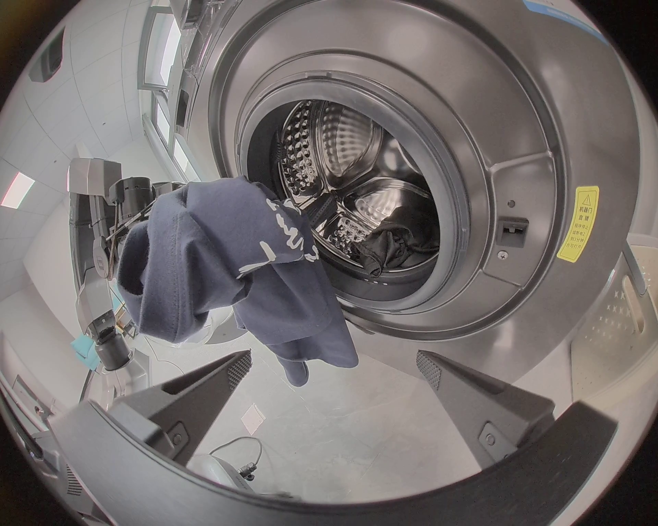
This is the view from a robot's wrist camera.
Q: how far the dark garment located at (398, 239) from pixel (417, 271)
(in centimeters) Return JSON.
A: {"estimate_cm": 10.5}
Q: I want to know how far pixel (221, 148) is from the camera. (in centimeters) Return JSON.
A: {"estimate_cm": 22.8}
Q: How far off is pixel (395, 359) from whoever took this picture in centimeters? Return JSON.
A: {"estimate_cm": 39.0}
Q: Say the depth of the dark garment located at (398, 239). (in centimeters) Return JSON.
A: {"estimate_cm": 34.6}
Q: In this photo, does pixel (417, 271) lie less than 10cm from the point the shot was taken from? Return JSON.
A: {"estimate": false}
Q: Work out how far pixel (244, 144) is from pixel (221, 148). (in centimeters) Return JSON.
A: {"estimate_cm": 8.6}
